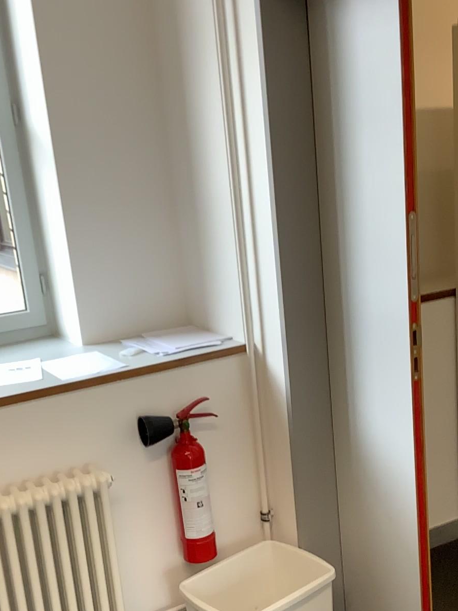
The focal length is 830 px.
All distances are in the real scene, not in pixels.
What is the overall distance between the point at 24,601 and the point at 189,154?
1.50 meters

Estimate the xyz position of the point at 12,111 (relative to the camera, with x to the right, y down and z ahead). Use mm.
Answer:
(-754, -671, 2941)

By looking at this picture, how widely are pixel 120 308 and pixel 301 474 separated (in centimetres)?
90

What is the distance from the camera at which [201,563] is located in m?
2.58

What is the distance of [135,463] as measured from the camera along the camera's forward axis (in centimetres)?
252

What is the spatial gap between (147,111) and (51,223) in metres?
0.51

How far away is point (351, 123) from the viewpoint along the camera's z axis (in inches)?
87.2

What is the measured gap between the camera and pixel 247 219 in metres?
2.55

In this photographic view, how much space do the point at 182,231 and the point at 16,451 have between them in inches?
38.9

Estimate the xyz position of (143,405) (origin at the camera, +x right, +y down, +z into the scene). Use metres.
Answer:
(-0.26, 0.31, 2.53)

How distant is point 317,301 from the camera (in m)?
2.45

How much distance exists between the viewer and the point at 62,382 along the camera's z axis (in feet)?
7.88

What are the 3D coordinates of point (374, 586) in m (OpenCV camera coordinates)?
(0.46, 0.87, 2.51)

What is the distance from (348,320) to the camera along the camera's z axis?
2399mm

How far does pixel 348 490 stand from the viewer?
2.52m

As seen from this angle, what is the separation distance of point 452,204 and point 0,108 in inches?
65.4

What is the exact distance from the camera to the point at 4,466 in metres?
2.34

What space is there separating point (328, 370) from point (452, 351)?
0.82 meters
